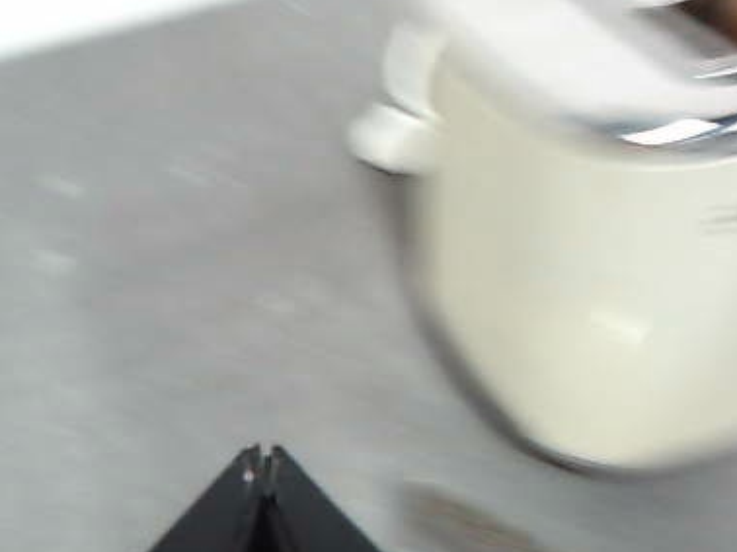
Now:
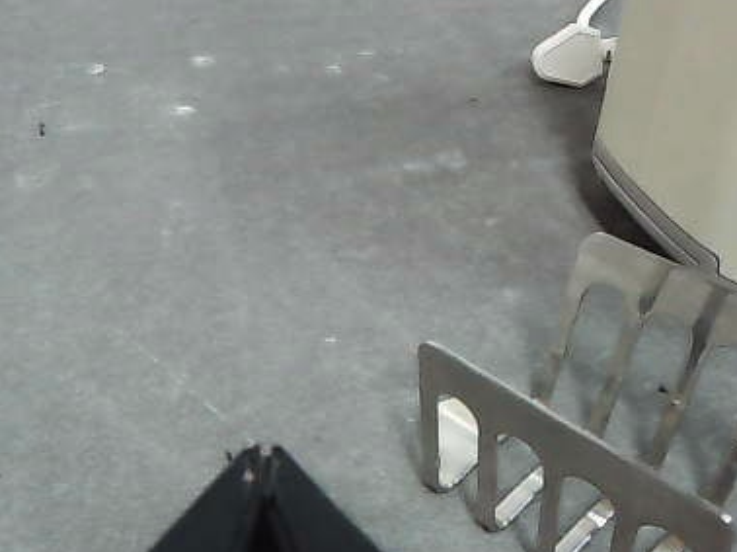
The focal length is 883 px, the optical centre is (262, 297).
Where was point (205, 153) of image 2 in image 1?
[88, 320]
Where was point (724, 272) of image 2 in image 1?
[529, 430]
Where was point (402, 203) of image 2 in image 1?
[269, 355]
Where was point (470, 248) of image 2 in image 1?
[331, 402]
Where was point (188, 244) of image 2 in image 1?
[88, 445]
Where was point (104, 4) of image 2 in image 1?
out of view
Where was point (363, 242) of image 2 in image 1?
[240, 412]
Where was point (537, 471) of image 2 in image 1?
out of view
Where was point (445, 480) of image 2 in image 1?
out of view
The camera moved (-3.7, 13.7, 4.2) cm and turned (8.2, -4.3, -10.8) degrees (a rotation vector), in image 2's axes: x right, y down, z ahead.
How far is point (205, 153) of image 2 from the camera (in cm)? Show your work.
In image 1: (88, 320)
Lens distortion: small
Without the rotation = (88, 320) rotated by (-8.2, 4.3, 10.8) degrees = (141, 419)
Disparity in y = 419 - 153 = 266 px
Pixels from centre = 419 - 297 = 122 px
Depth = (focal length · move down - pixels from centre · move ahead) / disparity = (883 · 13.7 - 122 · 4.2) / 266 = (12097.1 - 512.4) / 266 = 11584.7 / 266 = 43.6 cm
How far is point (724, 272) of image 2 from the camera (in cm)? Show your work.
In image 1: (529, 430)
Lens distortion: small
Without the rotation = (529, 430) rotated by (-8.2, 4.3, 10.8) degrees = (570, 626)
Disparity in y = 626 - 272 = 354 px
Pixels from centre = 626 - 297 = 329 px
Depth = (focal length · move down - pixels from centre · move ahead) / disparity = (883 · 13.7 - 329 · 4.2) / 354 = (12097.1 - 1381.8) / 354 = 10715.3 / 354 = 30.3 cm
